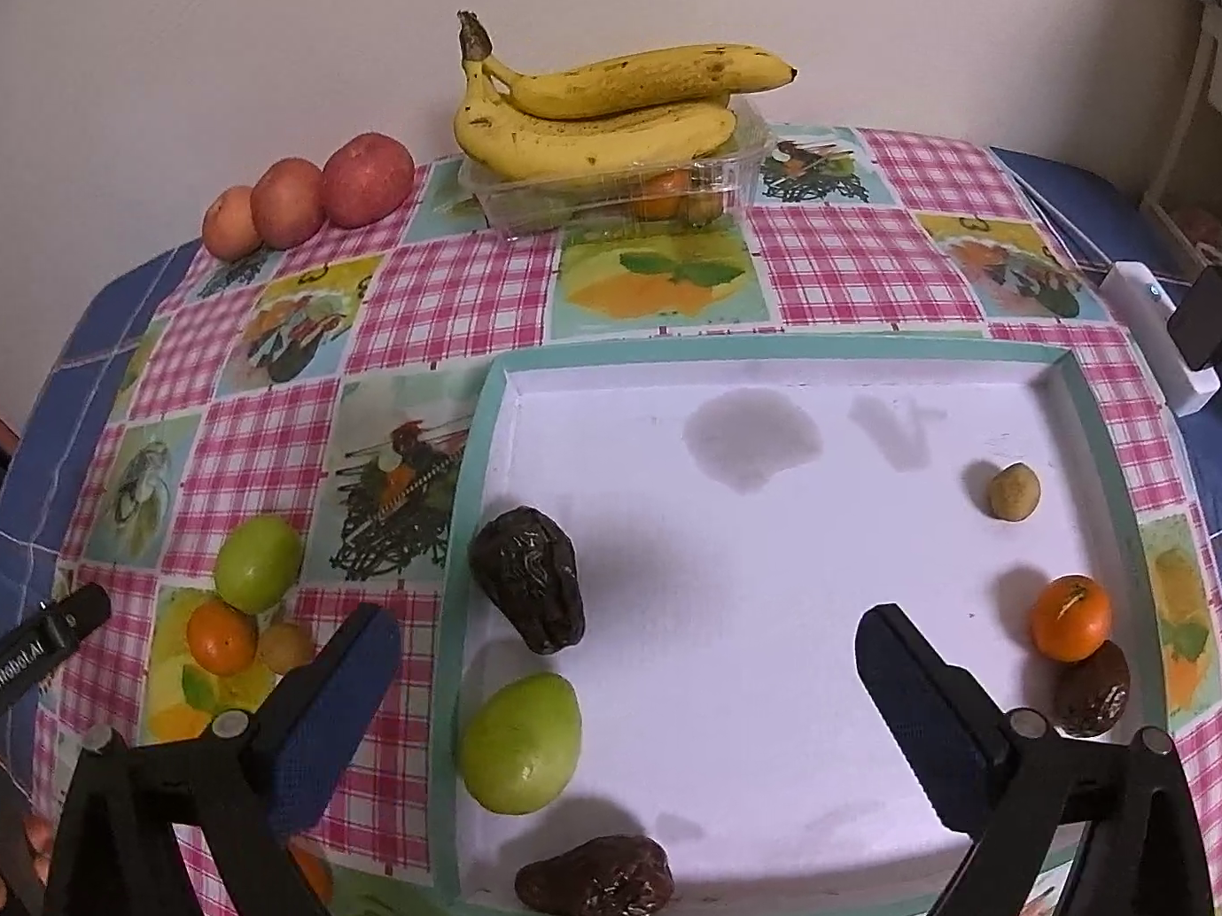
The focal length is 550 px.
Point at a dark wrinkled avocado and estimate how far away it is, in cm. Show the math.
Pixel: (527, 578)
Edge pixels: (490, 520), (583, 635)
Apparent size = sqrt((583 - 490)**2 + (635 - 520)**2) = 148 px
True size ~ 5.3 cm
Depth = focal length * true size / apparent size = 550 * 5.3 / 148 = 19.7 cm
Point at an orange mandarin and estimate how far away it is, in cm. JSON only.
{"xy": [1071, 615], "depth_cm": 15.0}
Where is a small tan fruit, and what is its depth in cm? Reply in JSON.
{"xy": [1015, 490], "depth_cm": 18.5}
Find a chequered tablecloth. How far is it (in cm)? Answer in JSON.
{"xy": [850, 260], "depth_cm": 28.2}
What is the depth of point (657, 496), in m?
0.224
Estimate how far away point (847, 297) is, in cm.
26.6
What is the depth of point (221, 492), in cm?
25.8
